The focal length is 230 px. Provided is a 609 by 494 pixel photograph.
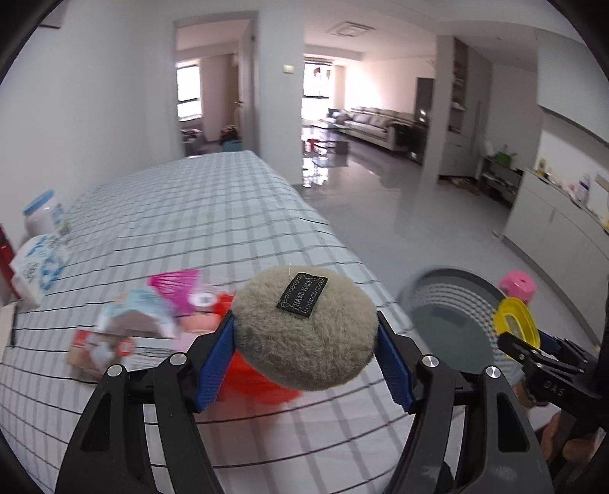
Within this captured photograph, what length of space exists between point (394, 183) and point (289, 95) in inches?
68.65

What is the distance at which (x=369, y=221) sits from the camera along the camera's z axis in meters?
1.984

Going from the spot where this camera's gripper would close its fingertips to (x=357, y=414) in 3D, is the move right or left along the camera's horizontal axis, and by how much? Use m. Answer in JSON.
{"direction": "right", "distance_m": 0.050}

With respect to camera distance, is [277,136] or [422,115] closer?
[277,136]

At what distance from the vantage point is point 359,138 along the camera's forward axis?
475.0 centimetres

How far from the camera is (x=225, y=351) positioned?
0.089 meters

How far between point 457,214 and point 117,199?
290.6 centimetres

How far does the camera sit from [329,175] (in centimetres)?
291.2

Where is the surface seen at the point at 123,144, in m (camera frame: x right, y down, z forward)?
(-1.238, -0.751, 1.098)

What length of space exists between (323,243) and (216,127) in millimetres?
5991

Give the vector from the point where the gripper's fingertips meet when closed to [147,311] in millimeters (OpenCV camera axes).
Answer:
(-175, 28, 82)

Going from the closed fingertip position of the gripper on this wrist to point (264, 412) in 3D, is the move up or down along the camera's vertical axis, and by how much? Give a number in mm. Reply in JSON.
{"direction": "down", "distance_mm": 112}

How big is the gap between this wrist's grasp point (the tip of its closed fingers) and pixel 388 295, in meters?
0.213

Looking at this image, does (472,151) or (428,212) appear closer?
(428,212)

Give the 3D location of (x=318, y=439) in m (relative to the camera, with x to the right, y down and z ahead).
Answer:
(0.012, 0.164, 0.159)

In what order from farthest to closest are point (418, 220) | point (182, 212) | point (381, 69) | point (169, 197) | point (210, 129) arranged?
point (210, 129) > point (381, 69) > point (418, 220) > point (169, 197) > point (182, 212)

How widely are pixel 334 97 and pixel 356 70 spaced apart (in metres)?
1.156

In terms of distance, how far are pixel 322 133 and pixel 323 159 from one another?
65.05 inches

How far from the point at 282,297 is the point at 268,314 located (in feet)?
0.033

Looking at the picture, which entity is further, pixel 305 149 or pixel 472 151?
pixel 305 149

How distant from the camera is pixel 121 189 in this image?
67.4 cm

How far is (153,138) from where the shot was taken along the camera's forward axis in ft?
5.231

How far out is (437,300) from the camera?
0.420 metres

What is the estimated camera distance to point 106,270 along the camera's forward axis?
0.319 m

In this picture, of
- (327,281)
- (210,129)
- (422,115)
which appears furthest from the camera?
(210,129)

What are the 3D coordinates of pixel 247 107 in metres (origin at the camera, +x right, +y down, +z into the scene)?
(-0.634, -1.648, 2.184)

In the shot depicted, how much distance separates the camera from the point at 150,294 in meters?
0.234
